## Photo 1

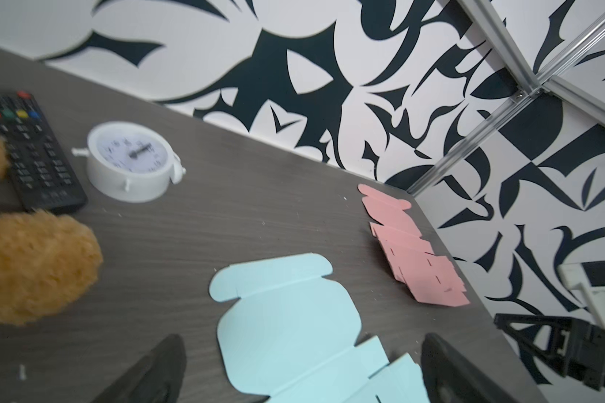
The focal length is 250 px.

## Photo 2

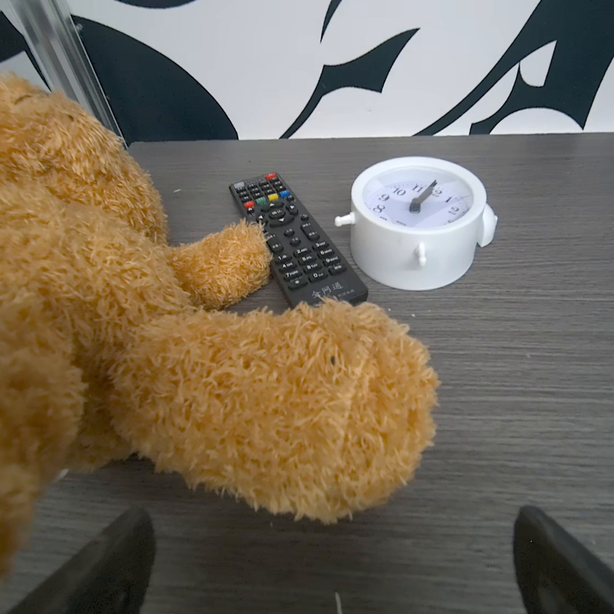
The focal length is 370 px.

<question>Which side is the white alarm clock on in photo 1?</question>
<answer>left</answer>
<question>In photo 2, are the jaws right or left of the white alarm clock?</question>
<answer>left</answer>
